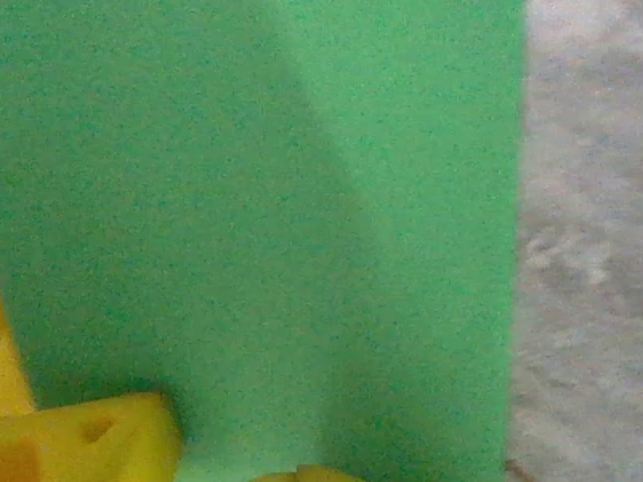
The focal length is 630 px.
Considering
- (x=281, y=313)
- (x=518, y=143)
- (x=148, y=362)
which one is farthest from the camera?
(x=148, y=362)

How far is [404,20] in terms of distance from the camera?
6.2cm

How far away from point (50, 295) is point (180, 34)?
0.060 m

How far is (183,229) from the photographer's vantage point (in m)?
0.091

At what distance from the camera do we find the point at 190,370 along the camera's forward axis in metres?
0.100

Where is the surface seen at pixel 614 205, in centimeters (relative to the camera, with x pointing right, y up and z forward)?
(2.6, 0.3, 5.6)

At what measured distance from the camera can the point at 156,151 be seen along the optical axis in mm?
89

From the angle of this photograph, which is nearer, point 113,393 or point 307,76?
point 307,76

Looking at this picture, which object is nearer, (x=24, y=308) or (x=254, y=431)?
(x=254, y=431)

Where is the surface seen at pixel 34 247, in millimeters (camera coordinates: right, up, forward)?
(-52, -1, 111)

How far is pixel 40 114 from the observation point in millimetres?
103

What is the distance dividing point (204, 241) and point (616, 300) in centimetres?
5.3

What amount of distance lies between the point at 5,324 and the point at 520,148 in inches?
4.12

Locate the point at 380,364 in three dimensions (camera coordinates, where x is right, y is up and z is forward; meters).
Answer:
(0.007, -0.015, 0.076)

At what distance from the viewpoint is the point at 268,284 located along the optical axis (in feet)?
0.275

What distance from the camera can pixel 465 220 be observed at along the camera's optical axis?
0.065m

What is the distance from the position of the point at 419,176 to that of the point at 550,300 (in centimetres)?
1.8

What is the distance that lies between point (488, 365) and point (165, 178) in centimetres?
5.1

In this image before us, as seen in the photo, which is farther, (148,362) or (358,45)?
(148,362)

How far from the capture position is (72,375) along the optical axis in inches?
4.63

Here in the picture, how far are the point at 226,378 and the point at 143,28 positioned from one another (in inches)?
2.04

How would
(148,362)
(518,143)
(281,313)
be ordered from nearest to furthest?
(518,143) → (281,313) → (148,362)

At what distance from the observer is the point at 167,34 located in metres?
0.081
